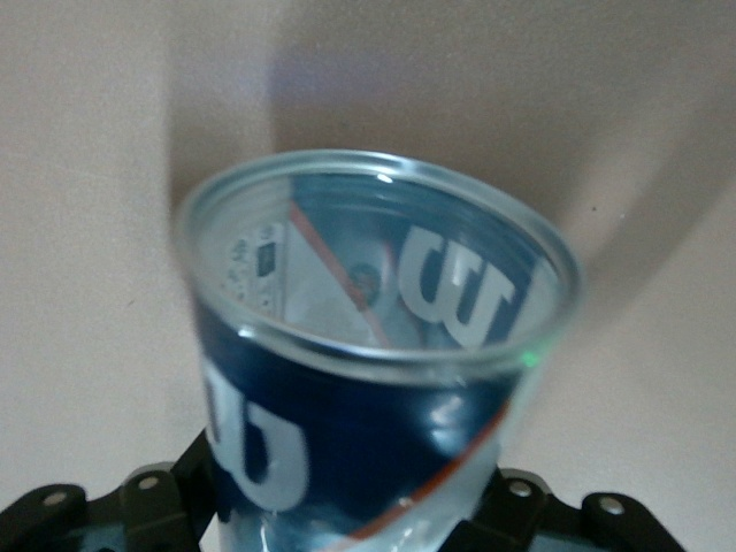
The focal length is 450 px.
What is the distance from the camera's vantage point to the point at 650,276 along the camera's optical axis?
0.132m

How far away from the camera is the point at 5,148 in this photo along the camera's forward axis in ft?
0.384

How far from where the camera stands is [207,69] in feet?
0.341

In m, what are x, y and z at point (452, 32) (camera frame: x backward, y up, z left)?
(-0.098, 0.055, -0.018)

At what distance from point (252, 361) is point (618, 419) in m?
0.142

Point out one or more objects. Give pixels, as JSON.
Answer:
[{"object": "clear can", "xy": [368, 404]}]

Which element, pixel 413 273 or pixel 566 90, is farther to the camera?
pixel 413 273

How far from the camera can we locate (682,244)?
126 mm

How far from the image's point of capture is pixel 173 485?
4.31 inches

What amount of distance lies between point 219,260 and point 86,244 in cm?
4.3

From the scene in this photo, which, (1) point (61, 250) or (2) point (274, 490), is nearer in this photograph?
(2) point (274, 490)

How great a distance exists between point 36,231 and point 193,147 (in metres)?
0.059

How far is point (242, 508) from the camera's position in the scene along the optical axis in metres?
0.115

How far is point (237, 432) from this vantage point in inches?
4.30

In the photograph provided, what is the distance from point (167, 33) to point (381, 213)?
0.218ft

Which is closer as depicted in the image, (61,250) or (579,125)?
(579,125)

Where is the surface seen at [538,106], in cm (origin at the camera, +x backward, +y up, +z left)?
(-10.6, 4.2, -4.0)

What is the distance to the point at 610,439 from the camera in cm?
17.7
